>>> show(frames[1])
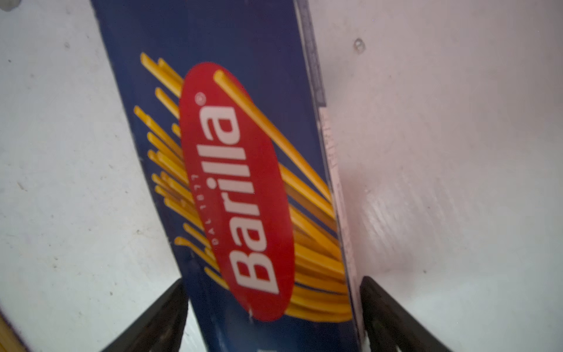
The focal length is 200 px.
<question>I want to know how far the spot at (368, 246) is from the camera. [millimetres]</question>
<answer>103 millimetres.</answer>
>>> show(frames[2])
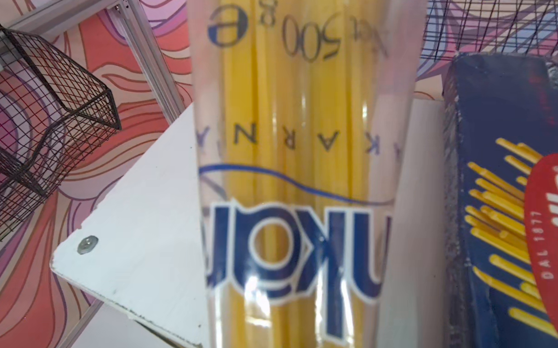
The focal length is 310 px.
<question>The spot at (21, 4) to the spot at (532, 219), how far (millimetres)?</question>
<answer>592 millimetres.</answer>
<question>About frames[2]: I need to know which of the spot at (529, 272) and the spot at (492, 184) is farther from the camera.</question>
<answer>The spot at (492, 184).</answer>
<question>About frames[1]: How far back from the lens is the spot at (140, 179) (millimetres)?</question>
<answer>114 millimetres.</answer>
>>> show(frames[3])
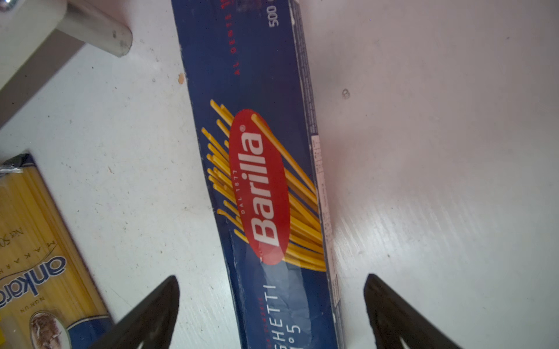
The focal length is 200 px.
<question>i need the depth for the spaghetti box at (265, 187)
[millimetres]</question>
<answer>110 millimetres.</answer>
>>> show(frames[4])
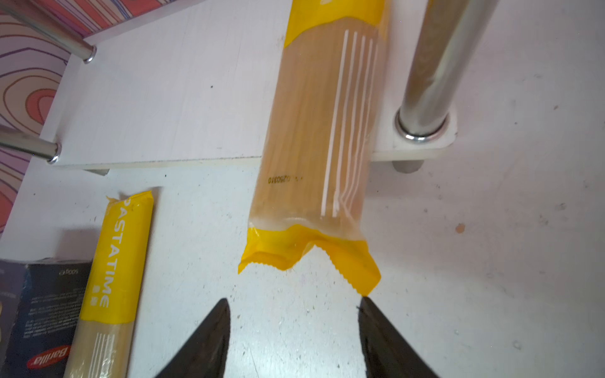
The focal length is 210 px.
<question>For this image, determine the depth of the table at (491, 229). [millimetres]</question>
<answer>164 millimetres.</answer>
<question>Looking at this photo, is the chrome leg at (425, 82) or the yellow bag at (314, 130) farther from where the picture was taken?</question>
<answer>The yellow bag.</answer>
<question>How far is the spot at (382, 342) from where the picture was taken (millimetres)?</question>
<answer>69 millimetres.</answer>
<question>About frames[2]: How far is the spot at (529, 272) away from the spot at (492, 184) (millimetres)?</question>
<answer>38 millimetres.</answer>
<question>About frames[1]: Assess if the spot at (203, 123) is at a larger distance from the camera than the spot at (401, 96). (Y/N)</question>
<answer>N.</answer>
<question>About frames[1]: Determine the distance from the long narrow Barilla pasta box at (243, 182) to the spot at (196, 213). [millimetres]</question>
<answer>22 millimetres.</answer>
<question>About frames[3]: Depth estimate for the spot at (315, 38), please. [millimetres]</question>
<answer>129 millimetres.</answer>
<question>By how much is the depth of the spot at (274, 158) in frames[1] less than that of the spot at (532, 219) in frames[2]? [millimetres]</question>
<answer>50 millimetres.</answer>
